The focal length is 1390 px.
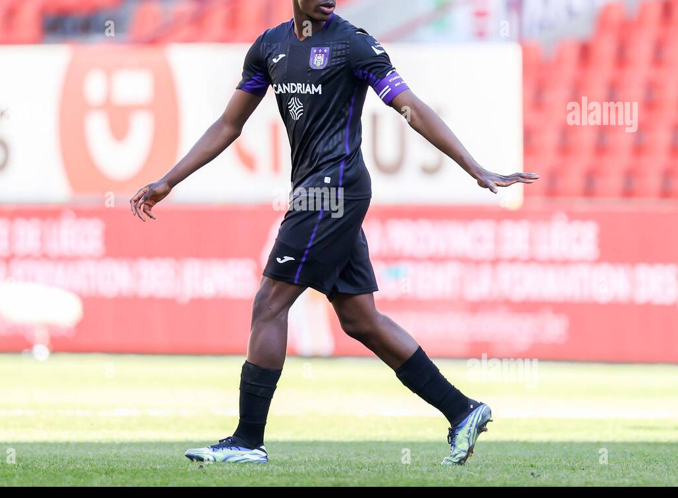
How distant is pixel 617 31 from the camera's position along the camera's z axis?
15.9m

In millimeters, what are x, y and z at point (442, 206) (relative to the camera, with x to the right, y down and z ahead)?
(966, -399, 12966)

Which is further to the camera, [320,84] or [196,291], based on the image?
[196,291]

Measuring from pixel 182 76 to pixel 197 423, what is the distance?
6.19 metres

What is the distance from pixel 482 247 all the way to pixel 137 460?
7.15 meters

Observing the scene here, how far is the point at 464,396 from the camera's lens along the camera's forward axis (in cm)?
616

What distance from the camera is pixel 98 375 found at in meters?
11.7

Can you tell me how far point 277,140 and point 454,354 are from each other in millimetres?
2860

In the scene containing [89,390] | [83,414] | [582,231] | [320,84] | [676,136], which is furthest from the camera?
[676,136]

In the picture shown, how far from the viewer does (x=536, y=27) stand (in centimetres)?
1586

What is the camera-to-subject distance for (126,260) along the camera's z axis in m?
13.3

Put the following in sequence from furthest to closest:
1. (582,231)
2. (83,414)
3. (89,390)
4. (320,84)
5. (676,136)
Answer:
1. (676,136)
2. (582,231)
3. (89,390)
4. (83,414)
5. (320,84)

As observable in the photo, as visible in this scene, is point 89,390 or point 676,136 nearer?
point 89,390

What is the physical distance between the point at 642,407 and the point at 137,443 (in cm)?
403

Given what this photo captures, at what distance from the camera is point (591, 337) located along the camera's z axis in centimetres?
1249

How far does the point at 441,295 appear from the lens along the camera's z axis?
41.8ft

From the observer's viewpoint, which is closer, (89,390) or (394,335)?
(394,335)

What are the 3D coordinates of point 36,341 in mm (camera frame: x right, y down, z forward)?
(-2920, 890, 13365)

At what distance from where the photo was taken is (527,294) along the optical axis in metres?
12.6

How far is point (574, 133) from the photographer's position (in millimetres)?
14834

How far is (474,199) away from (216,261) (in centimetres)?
254

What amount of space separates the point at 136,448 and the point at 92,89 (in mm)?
7779

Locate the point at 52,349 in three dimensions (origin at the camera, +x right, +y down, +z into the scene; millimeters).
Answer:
(-2765, 974, 13385)
